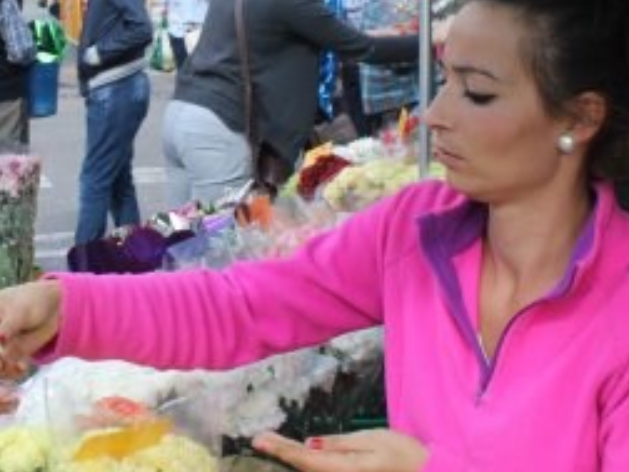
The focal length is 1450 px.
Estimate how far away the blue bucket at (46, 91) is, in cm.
762.9
